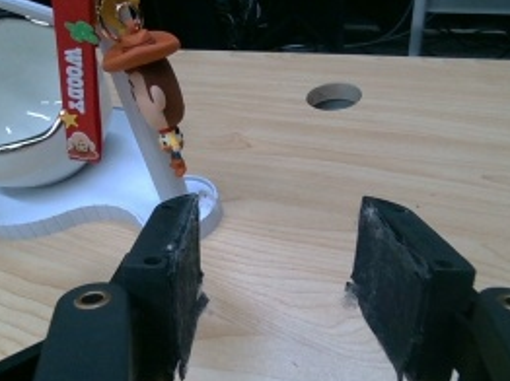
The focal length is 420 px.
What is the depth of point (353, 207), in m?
0.281
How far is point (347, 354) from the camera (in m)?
0.209
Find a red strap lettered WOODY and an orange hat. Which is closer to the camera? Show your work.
Red strap lettered WOODY: pixel (82, 123), depth: about 22.0 cm
Orange hat: pixel (143, 45), depth: about 18.1 cm
Compare the depths: 18.1 < 22.0
Answer: orange hat
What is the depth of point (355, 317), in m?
0.222
